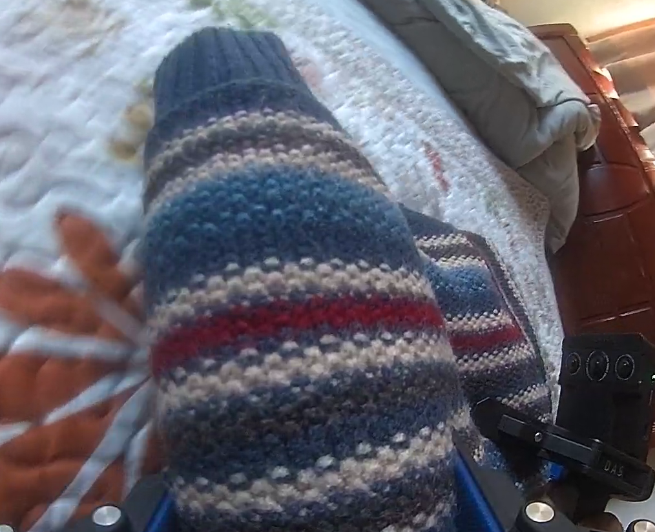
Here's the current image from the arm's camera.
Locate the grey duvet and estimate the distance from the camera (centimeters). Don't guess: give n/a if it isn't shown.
<482, 52>, 80 cm
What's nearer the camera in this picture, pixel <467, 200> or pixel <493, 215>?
pixel <467, 200>
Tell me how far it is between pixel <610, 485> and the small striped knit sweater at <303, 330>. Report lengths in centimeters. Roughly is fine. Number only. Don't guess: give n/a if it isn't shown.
14
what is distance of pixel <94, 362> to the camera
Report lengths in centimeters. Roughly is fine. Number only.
13
